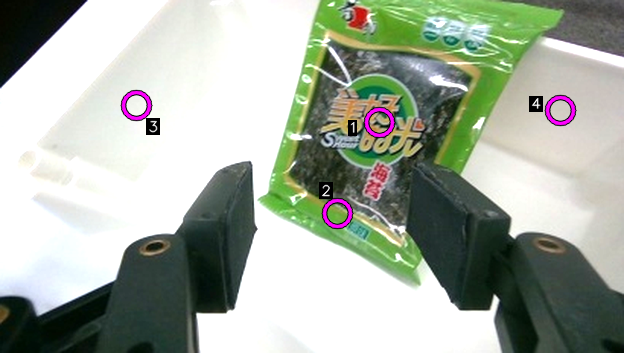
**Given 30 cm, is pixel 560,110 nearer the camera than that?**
Yes.

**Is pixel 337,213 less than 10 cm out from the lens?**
No.

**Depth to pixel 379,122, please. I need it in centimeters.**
17.9 cm.

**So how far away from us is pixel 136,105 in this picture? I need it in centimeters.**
23.6 cm.

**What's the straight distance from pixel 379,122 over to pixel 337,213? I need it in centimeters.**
5.9 cm.

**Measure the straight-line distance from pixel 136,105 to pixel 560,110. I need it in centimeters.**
26.1 cm.

